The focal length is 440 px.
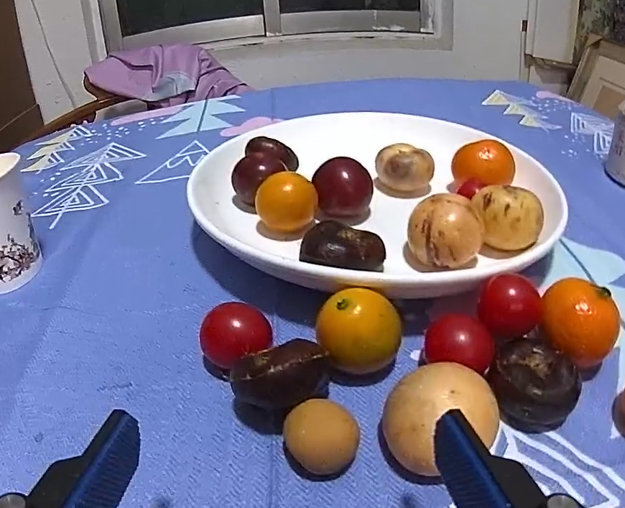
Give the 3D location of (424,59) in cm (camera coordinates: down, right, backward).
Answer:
(-65.7, 38.0, -135.7)

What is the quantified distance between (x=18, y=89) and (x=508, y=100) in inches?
51.66

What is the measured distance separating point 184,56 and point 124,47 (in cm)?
49.7

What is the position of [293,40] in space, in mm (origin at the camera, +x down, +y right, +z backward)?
(-680, -51, -1290)

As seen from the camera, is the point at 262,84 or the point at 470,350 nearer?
the point at 470,350

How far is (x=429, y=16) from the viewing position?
1.36 meters

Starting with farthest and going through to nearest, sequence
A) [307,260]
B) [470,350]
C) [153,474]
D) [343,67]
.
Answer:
[343,67] → [307,260] → [470,350] → [153,474]

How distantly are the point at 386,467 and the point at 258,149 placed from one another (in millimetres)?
236

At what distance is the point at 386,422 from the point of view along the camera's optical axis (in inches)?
6.09

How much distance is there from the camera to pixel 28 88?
1.14 metres

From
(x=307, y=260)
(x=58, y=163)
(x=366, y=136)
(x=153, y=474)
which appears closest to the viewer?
(x=153, y=474)

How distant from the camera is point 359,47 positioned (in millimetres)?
1320

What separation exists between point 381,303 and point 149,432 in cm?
11.4

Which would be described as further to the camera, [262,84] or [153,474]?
[262,84]

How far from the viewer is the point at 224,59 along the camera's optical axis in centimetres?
129.9

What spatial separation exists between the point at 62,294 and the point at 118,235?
7.1cm

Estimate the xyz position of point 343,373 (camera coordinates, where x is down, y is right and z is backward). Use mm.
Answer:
(54, 14, -195)

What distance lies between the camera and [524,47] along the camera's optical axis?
133.8 cm

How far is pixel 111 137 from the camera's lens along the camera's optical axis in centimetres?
50.1

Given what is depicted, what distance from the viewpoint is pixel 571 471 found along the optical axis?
0.467ft

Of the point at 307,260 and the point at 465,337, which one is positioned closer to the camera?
the point at 465,337

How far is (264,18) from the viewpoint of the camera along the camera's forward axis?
1328 mm

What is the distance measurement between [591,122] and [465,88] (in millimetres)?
194
